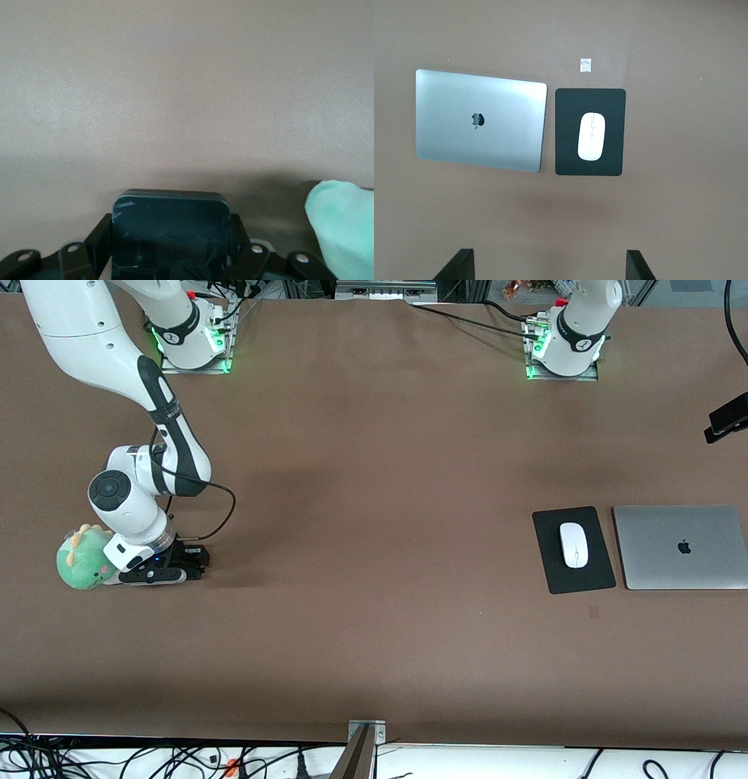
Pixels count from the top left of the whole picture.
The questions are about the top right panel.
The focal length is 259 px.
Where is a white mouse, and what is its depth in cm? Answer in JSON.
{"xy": [592, 136], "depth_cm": 61.5}
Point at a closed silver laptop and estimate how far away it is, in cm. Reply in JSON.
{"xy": [478, 119], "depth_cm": 60.3}
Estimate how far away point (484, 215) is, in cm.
66.4
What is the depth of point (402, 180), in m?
0.650
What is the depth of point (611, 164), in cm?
62.8
